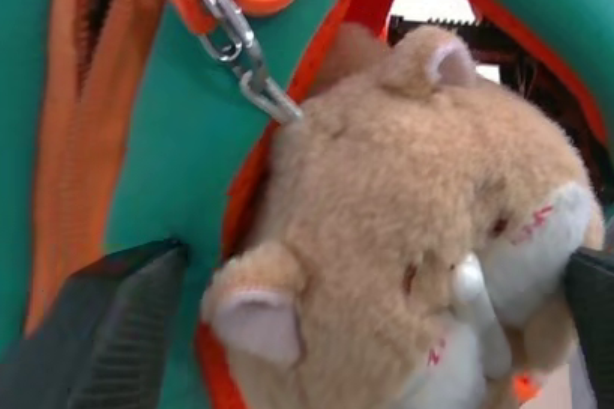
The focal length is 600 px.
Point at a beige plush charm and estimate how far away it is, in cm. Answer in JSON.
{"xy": [386, 298], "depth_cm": 8.9}
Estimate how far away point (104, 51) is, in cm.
9.0
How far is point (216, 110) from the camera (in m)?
0.090
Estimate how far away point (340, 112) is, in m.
0.095
